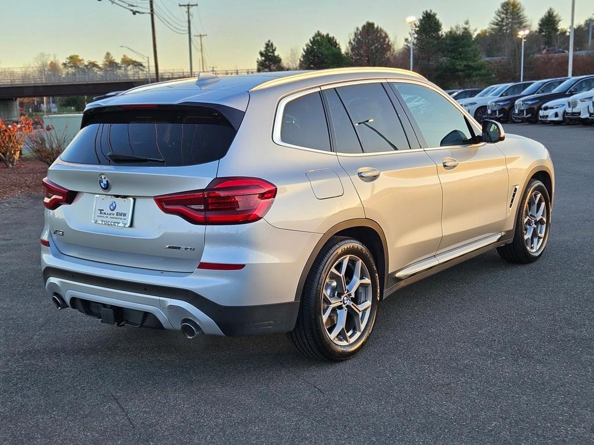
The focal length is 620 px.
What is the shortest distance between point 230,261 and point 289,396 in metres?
0.86

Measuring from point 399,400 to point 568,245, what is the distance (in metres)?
3.98

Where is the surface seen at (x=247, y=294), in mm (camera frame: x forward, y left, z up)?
(3332, 264, -386)

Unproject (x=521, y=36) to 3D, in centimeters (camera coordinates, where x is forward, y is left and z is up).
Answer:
(5794, -2107, 1748)

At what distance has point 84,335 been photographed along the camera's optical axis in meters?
4.54

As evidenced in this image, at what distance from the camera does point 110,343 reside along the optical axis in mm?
4359

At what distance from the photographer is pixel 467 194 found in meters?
4.91

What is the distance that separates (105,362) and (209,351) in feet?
2.21

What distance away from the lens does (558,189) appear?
10.2 m

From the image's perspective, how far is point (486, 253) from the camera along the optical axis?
21.3 ft

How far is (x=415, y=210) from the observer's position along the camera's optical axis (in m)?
4.36

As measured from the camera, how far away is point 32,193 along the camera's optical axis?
38.7 feet

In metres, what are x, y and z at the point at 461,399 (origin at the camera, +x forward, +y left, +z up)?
(3.35, -0.89, -0.96)

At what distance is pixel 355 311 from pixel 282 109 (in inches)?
53.7

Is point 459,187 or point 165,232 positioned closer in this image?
point 165,232

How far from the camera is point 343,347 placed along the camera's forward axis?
3.88 m

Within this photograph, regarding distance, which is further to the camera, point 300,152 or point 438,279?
point 438,279

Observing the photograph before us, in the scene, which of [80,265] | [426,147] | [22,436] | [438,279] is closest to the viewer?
[22,436]

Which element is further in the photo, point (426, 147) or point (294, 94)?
point (426, 147)

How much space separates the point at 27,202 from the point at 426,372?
30.2 ft

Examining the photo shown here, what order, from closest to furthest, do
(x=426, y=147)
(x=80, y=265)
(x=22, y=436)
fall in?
(x=22, y=436)
(x=80, y=265)
(x=426, y=147)

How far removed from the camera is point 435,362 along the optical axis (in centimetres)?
384

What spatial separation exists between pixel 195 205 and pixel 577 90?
24630 millimetres
